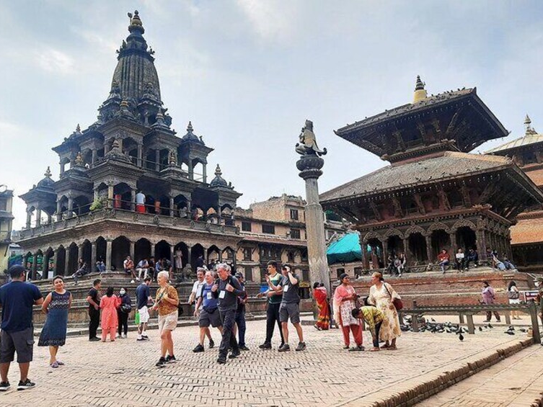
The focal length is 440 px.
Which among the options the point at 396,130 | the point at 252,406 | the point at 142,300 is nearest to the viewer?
the point at 252,406

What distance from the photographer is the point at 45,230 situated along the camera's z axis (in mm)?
38385

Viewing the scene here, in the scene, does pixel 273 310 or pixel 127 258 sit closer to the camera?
pixel 273 310

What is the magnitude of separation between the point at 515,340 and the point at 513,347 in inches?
46.3

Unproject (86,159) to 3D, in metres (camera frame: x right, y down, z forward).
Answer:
(-17.66, -4.19, 42.02)

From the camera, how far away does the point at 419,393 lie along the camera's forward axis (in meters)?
5.44

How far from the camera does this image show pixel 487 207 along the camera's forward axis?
944 inches

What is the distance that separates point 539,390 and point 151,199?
37.4m

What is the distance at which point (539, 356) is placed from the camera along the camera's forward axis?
8828 millimetres

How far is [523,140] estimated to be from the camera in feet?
125

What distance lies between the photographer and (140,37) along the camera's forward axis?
47.2 m

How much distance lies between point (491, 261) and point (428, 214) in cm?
431

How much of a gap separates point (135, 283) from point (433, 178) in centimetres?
2014

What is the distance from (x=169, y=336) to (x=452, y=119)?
2448 centimetres

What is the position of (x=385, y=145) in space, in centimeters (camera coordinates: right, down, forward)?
(796, -404, 3127)

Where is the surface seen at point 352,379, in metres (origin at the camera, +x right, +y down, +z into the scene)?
(1.09, 2.39, 6.04)

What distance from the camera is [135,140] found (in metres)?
40.0

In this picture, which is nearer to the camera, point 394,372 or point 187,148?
point 394,372

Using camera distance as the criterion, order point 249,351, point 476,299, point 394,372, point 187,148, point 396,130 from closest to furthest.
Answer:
point 394,372
point 249,351
point 476,299
point 396,130
point 187,148

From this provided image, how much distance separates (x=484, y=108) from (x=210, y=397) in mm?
28261

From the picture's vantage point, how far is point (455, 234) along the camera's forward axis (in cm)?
2522

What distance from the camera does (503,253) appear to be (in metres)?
28.2

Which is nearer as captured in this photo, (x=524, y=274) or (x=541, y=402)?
(x=541, y=402)
